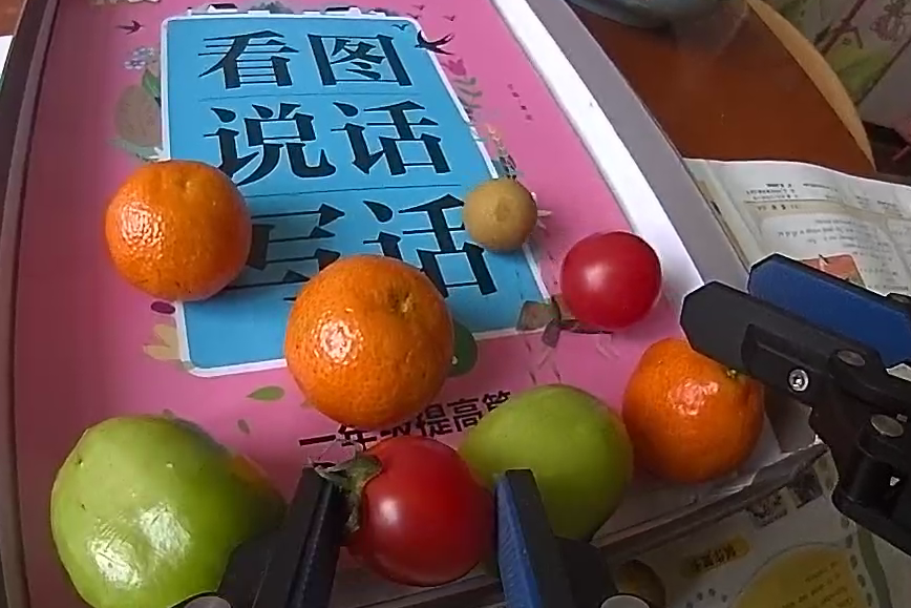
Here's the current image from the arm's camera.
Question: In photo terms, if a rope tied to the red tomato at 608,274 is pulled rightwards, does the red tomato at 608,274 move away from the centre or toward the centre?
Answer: away from the centre

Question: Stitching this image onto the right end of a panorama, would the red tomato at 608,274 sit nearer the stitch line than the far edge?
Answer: no

